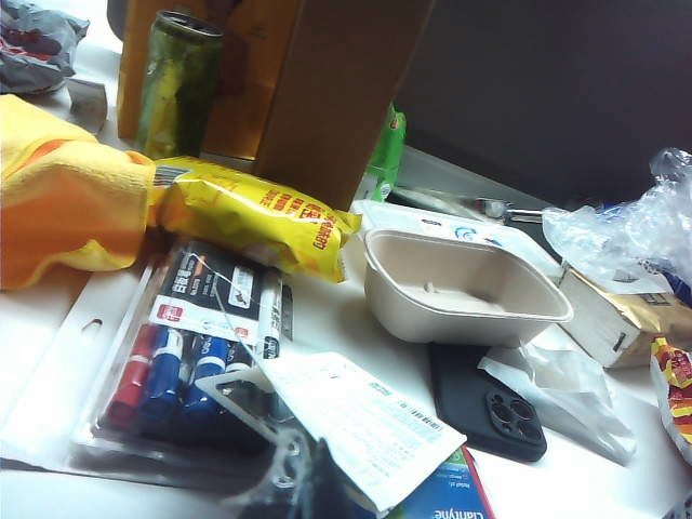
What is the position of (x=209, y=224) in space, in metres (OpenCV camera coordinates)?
(-0.103, -0.026, 0.347)

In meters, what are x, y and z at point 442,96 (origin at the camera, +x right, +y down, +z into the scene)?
(0.120, -0.224, 0.672)

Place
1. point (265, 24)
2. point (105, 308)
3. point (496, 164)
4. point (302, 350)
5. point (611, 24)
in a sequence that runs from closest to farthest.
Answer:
point (105, 308) < point (302, 350) < point (265, 24) < point (611, 24) < point (496, 164)

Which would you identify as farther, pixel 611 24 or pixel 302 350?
pixel 611 24

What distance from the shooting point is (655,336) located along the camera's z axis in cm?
46.3

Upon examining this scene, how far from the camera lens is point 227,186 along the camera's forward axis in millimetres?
361

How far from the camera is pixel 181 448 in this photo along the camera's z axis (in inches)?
9.96

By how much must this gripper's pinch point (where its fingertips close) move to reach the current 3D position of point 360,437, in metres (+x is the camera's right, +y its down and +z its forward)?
(0.012, 0.049, 0.146)

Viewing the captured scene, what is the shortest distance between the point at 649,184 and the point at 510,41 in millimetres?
277

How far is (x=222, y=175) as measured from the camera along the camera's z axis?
1.256 feet

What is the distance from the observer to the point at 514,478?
31.9cm

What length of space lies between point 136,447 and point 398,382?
0.178m

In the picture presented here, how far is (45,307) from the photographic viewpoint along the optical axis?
302 mm

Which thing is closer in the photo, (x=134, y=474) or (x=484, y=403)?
(x=134, y=474)

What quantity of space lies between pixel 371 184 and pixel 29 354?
0.365 metres

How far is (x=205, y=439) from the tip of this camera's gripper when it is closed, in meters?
0.178

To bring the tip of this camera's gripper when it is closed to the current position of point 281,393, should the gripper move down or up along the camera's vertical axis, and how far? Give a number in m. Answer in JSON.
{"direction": "down", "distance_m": 0.028}

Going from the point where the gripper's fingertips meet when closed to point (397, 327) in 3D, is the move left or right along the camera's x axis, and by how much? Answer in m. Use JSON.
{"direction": "right", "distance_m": 0.041}

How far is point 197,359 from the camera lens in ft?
0.876

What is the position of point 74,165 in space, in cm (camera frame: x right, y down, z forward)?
(-16.6, -5.6, 29.2)

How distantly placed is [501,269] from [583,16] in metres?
0.357

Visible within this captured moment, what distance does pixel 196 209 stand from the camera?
1.137 ft

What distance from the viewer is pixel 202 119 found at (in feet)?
1.503

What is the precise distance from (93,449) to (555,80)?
645 mm

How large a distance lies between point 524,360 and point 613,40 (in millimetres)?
448

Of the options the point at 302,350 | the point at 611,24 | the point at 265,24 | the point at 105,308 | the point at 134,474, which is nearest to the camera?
the point at 134,474
